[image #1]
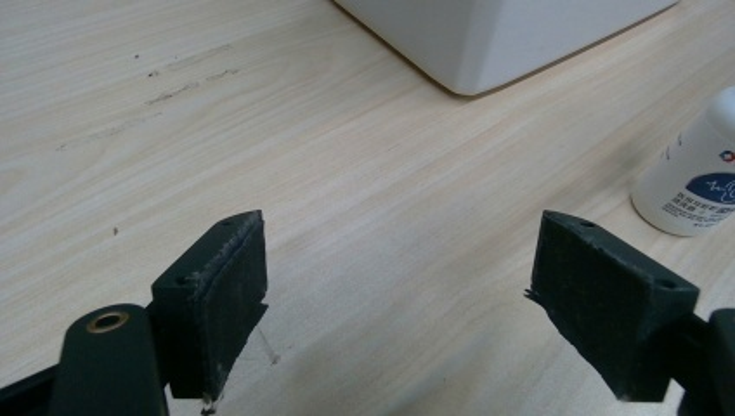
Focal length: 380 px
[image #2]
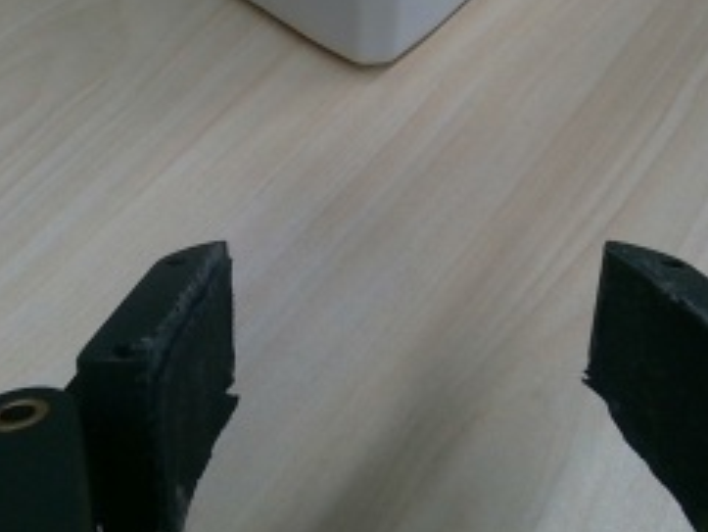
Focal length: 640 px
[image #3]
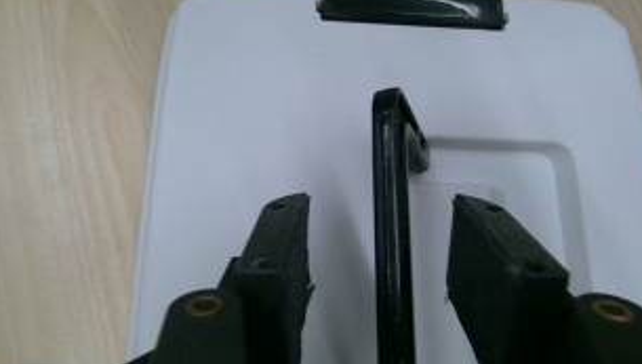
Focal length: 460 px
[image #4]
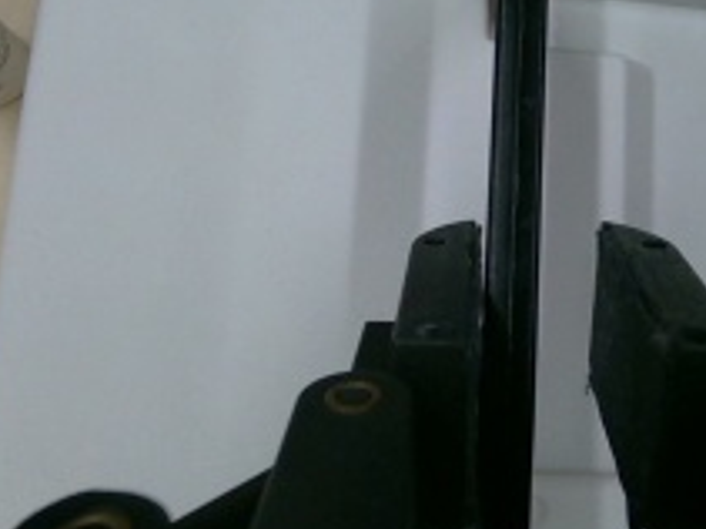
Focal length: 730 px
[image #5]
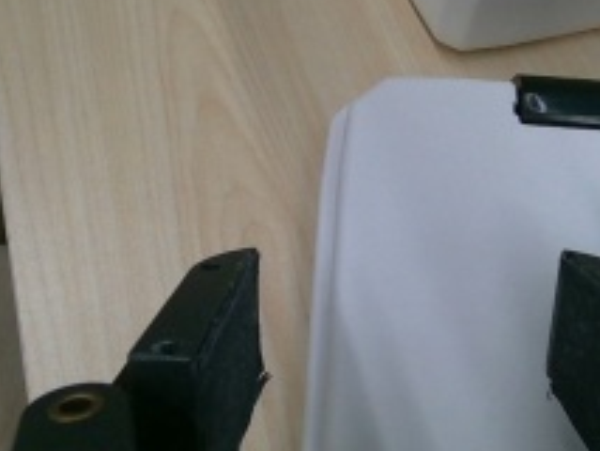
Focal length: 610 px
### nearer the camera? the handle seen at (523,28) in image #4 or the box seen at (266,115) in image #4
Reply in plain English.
Between the box seen at (266,115) in image #4 and the handle seen at (523,28) in image #4, the nearer to the camera turns out to be the handle.

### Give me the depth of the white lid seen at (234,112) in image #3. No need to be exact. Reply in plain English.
Looking through the camera, the white lid seen at (234,112) in image #3 is about 151 mm away.

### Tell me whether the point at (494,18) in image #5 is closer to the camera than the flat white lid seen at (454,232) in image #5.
No.

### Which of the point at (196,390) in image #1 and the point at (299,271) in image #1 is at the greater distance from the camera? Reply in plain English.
Measured from the camera, the farther of the point at (196,390) in image #1 and the point at (299,271) in image #1 is the point at (299,271) in image #1.

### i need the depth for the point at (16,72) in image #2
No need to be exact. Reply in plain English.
The point at (16,72) in image #2 has a depth from the camera of 202 mm.

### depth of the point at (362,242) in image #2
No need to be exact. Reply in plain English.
The camera is separated from the point at (362,242) in image #2 by 176 mm.

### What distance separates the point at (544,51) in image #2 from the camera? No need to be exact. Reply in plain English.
Looking through the camera, the point at (544,51) in image #2 is about 204 mm away.

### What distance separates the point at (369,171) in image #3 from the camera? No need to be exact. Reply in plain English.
From where the picture was taken, the point at (369,171) in image #3 is about 149 mm away.

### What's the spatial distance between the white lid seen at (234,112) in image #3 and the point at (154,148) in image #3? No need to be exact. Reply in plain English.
Taking depth into account, the white lid seen at (234,112) in image #3 and the point at (154,148) in image #3 are 28 mm apart.

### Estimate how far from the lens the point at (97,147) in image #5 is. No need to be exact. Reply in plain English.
The point at (97,147) in image #5 lies at roughly 206 mm from the camera.

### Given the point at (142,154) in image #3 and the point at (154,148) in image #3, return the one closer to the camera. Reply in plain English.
Of the point at (142,154) in image #3 and the point at (154,148) in image #3, the one in front from the camera's view is the point at (154,148) in image #3.

